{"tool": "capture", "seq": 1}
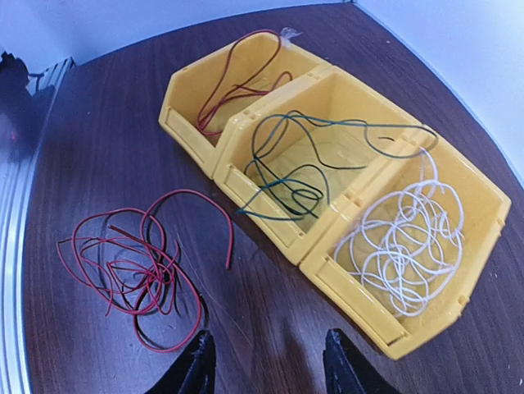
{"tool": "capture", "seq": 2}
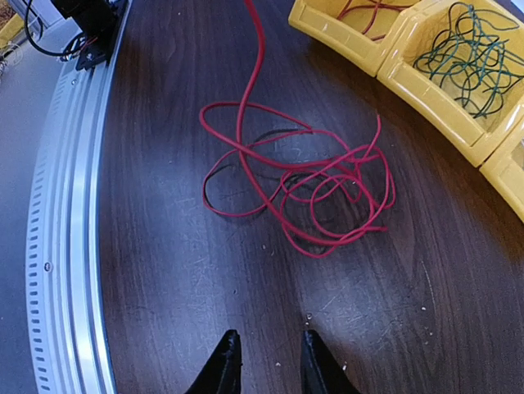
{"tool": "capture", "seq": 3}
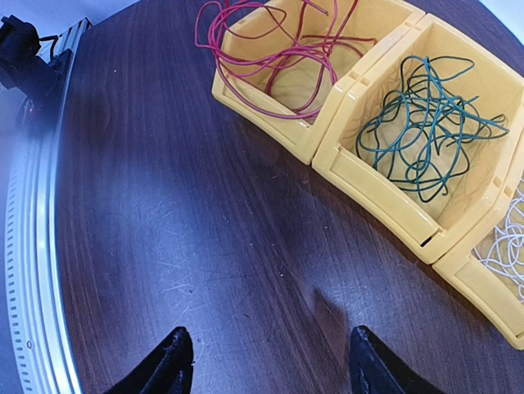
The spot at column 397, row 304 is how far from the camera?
About 19.2 cm.
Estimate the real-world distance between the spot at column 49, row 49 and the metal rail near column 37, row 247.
About 45.0 cm.
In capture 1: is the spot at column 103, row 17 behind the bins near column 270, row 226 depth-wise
Yep.
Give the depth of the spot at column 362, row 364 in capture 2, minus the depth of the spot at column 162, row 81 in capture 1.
-23.7 cm.
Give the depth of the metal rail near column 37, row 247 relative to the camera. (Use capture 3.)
About 26.4 cm.
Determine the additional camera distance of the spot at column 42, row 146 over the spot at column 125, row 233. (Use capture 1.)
About 8.4 cm.
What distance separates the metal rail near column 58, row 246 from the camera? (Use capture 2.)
About 24.3 cm.
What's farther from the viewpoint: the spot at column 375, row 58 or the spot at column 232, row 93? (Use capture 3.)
The spot at column 232, row 93.
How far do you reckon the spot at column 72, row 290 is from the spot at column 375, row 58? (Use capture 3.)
About 36.0 cm.
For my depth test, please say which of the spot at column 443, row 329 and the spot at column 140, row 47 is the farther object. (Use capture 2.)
The spot at column 140, row 47.
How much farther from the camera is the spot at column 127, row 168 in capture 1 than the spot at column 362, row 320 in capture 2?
14.2 cm.
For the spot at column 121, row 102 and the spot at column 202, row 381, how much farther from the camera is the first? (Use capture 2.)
About 23.6 cm.
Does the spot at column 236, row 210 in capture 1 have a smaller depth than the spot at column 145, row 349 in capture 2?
Nope.
